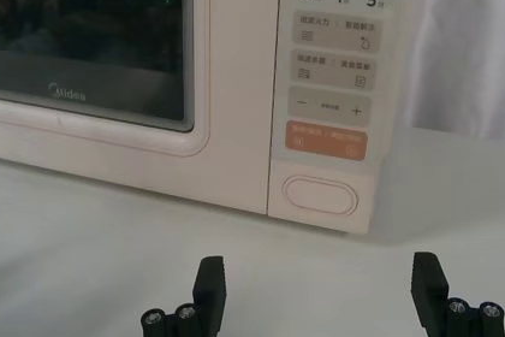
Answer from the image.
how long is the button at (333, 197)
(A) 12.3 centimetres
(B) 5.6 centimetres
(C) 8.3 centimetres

B

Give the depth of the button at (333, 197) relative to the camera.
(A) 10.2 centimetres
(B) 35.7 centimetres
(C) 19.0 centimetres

B

